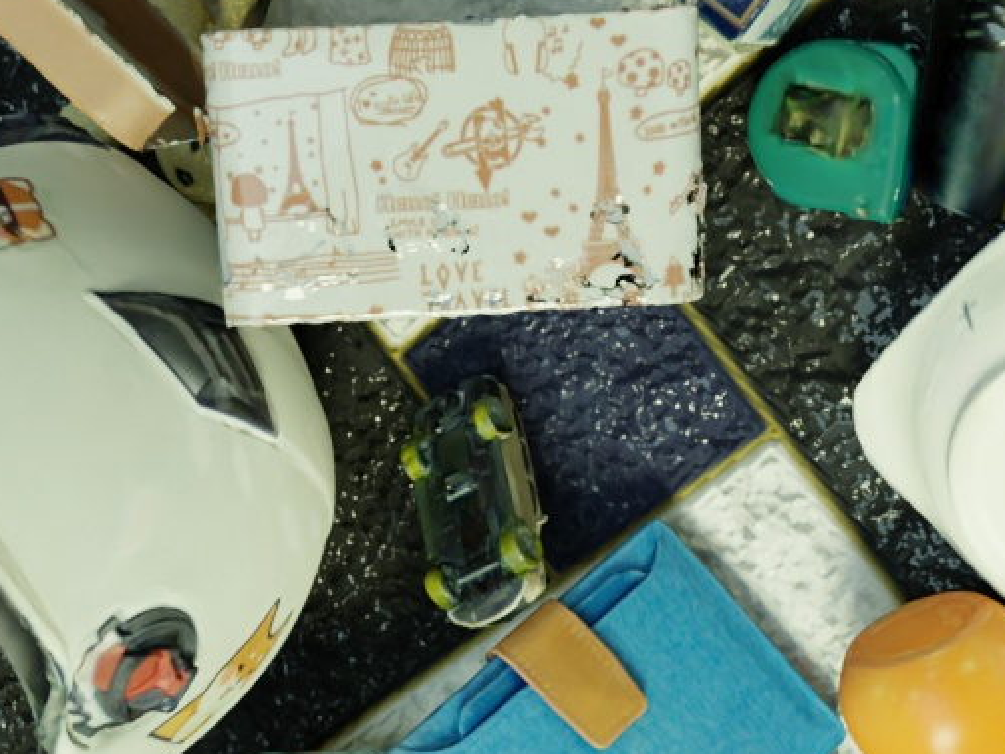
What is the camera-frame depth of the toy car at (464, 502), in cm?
63.6
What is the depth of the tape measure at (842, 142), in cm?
57.4
